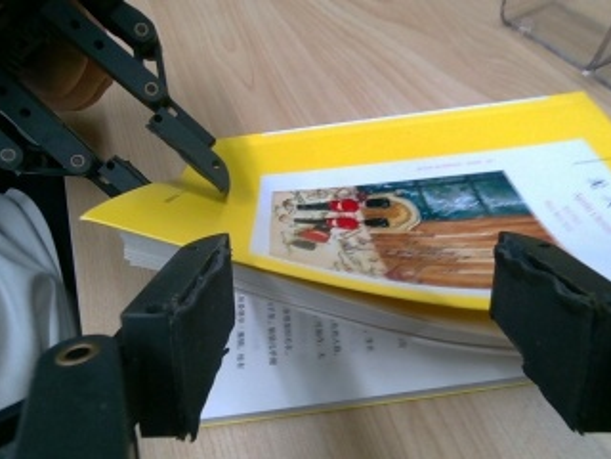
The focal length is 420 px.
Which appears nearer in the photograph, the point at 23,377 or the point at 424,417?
the point at 424,417

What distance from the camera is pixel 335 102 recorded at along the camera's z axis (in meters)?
0.26

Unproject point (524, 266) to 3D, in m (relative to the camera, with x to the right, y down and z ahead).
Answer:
(0.044, 0.007, 0.081)

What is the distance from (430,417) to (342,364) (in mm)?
40

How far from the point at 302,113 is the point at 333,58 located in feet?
0.19

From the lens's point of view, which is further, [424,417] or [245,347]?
[245,347]

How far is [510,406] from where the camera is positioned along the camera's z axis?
0.16 meters

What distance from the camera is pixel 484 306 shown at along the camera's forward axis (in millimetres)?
147

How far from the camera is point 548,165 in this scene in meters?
0.20

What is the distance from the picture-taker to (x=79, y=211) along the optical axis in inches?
9.24

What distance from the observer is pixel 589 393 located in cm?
6.6

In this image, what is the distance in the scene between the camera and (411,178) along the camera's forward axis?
205 mm

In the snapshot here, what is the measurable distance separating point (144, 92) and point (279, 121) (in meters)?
0.10

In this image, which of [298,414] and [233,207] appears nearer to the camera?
[298,414]

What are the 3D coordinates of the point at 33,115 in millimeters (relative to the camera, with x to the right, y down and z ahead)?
(-100, -42, 158)

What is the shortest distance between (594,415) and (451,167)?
15.7 cm

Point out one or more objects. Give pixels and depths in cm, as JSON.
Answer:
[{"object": "white pages", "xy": [335, 352], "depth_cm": 17.4}]

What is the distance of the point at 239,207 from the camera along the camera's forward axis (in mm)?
200
